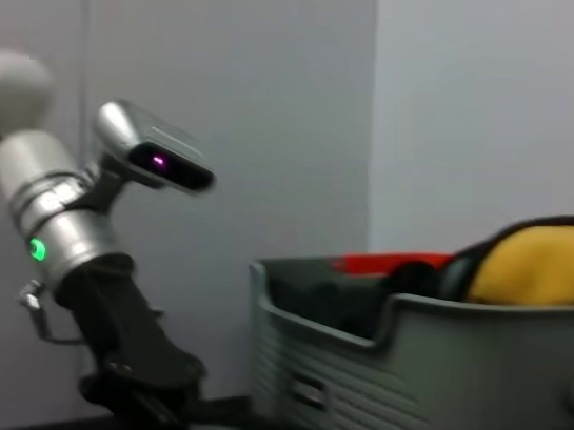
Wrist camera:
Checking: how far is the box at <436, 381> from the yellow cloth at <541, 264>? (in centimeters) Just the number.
9.3

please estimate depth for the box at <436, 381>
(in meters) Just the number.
0.375

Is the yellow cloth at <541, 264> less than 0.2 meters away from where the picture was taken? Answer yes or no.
No.

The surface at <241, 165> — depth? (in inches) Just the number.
32.6

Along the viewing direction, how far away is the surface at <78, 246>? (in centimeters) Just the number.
43.4

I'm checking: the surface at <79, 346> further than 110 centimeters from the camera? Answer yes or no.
No.

